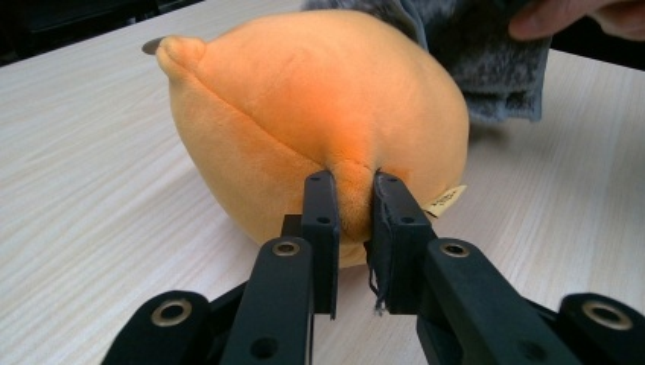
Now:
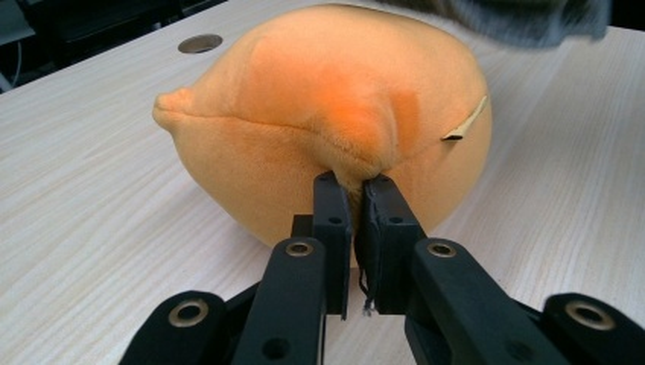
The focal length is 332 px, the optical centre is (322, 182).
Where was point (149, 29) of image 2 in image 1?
[124, 24]
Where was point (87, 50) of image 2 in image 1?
[54, 42]
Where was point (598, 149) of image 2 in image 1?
[547, 168]
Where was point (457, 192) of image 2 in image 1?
hidden
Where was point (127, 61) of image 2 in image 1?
[92, 58]
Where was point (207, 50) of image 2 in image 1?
hidden
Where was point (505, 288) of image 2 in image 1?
hidden
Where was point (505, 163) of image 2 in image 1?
hidden
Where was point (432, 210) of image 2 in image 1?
hidden
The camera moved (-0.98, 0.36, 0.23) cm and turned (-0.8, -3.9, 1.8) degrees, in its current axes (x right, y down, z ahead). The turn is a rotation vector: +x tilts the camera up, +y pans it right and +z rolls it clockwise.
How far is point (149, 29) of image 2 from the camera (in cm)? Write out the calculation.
Same point in image 1: (124, 24)
Lens distortion: small
With the camera's turn undone = (124, 24) rotated by (0.8, 3.9, -1.8) degrees = (148, 30)
Disparity in x = 148 - 149 = -1 px, too small to triangulate
Depth by eye ~ 119.2 cm
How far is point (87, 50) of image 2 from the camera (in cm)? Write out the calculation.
Same point in image 1: (54, 42)
Lens distortion: small
With the camera's turn undone = (54, 42) rotated by (0.8, 3.9, -1.8) degrees = (84, 52)
Disparity in x = 84 - 87 = -3 px, too small to triangulate
Depth by eye ~ 109.3 cm
